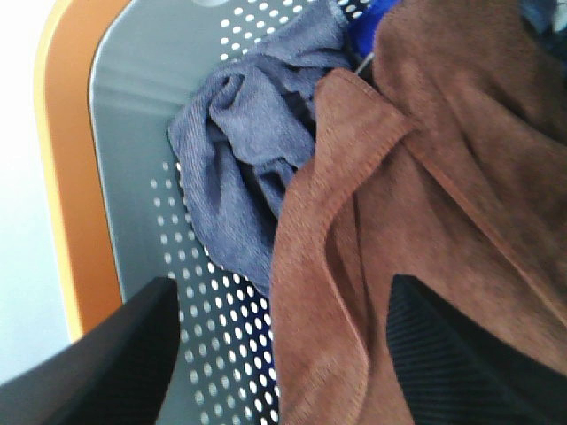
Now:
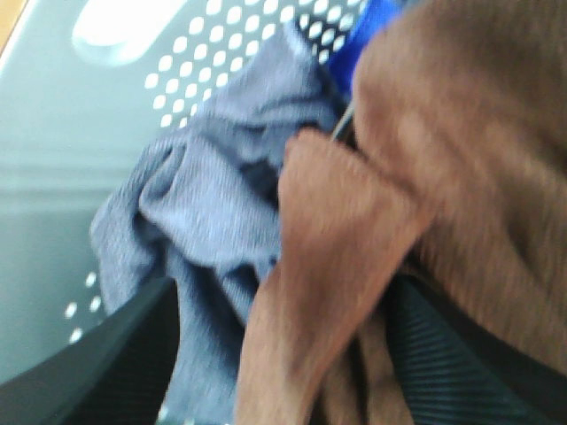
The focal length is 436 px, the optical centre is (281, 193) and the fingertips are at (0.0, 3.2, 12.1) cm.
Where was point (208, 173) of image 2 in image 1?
[262, 94]
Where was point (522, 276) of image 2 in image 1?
[471, 162]
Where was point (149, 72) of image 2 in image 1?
[224, 16]
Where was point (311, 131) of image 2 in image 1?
[342, 68]
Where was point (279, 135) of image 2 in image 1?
[310, 75]
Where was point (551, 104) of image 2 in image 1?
[495, 62]
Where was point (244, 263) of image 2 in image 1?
[273, 170]
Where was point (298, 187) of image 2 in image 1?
[332, 102]
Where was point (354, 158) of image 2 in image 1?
[370, 86]
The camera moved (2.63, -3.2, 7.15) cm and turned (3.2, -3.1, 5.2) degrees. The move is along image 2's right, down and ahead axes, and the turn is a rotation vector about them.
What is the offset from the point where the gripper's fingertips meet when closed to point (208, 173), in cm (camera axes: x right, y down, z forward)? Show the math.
Match in image 1: (262, 94)
Lens distortion: small
Without the rotation = (262, 94) rotated by (-3.2, 3.1, -5.2) degrees = (278, 120)
Shift in x = 278 - 208 = 70 px
Pixels from centre = 278 - 281 = -3 px
Depth = (focal length · move right - pixels from centre · move ahead) / shift = (436 · 2.63 - (-3) · 7.15) / 70 = (1146.68 - (-21.45)) / 70 = 1168.13 / 70 = 16.7 cm
Right of the camera = (x - centre x) · depth / focal length = (208 - 281) · 16.7 / 436 = -2.8 cm
Down from the camera = (y - centre y) · depth / focal length = (173 - 193) · 16.7 / 436 = -0.8 cm
Offset = (right, down, depth) - fingertips = (-2.8, -0.8, 16.7) - (0.0, 3.2, 12.1) = (-2.8, -4.0, 4.6) cm
Would closing now pinch that exact spot? no
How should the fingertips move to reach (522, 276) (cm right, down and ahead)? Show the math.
Match in image 1: (471, 162)
Lens distortion: small
Without the rotation = (471, 162) rotated by (-3.2, 3.1, -5.2) degrees = (496, 167)
Shift in y = 167 - 276 = -109 px
Pixels from centre = 167 - 193 = -26 px
Depth = (focal length · move down - pixels from centre · move ahead) / shift = (436 · (-3.2) - (-26) · 7.15) / (-109) = (-1395.2 - (-185.9)) / (-109) = -1209.3 / (-109) = 11.1 cm
Right of the camera = (x - centre x) · depth / focal length = (522 - 281) · 11.1 / 436 = 6.1 cm
Down from the camera = (y - centre y) · depth / focal length = (276 - 193) · 11.1 / 436 = 2.1 cm
Offset = (right, down, depth) - fingertips = (6.1, 2.1, 11.1) - (0.0, 3.2, 12.1) = (6.1, -1.1, -1.0) cm
Would closing now pinch that exact spot? no
